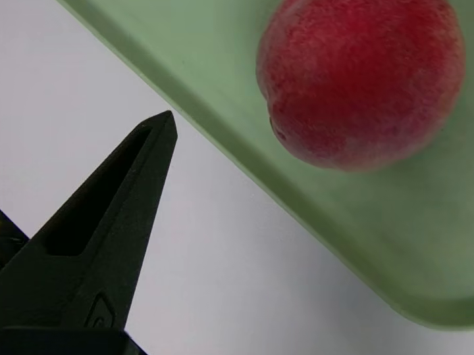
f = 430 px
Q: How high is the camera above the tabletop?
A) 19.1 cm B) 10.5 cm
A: A) 19.1 cm
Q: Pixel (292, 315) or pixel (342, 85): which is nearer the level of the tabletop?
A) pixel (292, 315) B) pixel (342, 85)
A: A) pixel (292, 315)
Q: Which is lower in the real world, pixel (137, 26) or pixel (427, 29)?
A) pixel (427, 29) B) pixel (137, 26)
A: B) pixel (137, 26)
